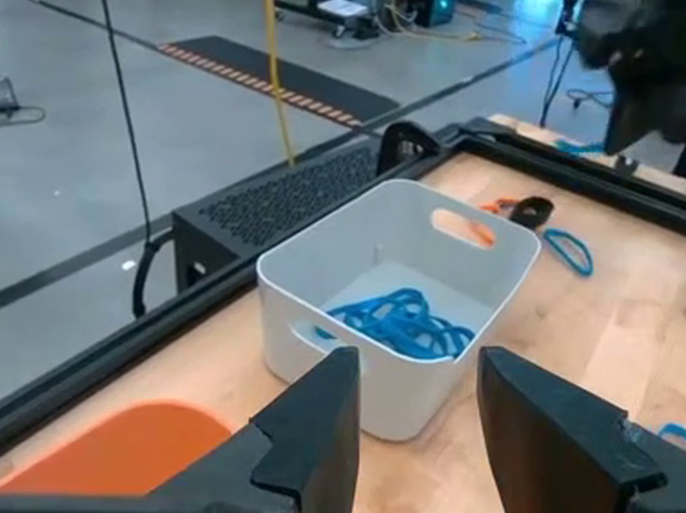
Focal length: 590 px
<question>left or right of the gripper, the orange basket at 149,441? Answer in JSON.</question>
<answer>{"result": "left"}</answer>
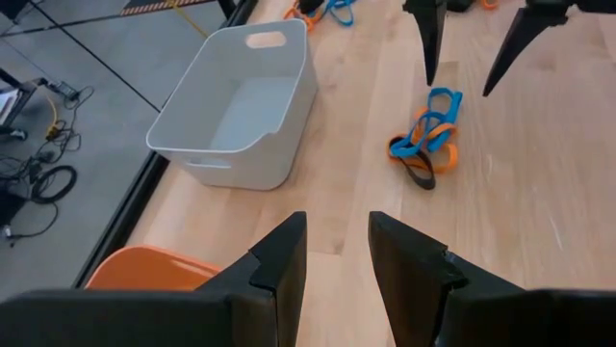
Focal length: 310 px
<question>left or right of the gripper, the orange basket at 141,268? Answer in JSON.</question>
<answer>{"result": "left"}</answer>
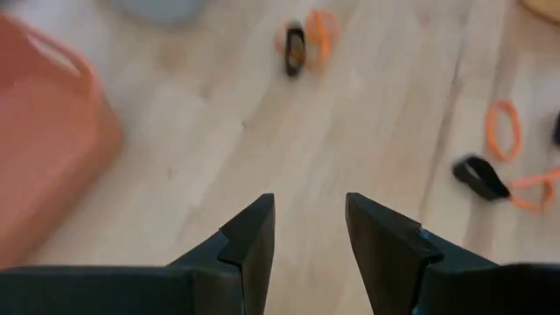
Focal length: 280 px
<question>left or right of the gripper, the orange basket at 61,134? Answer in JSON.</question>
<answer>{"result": "left"}</answer>
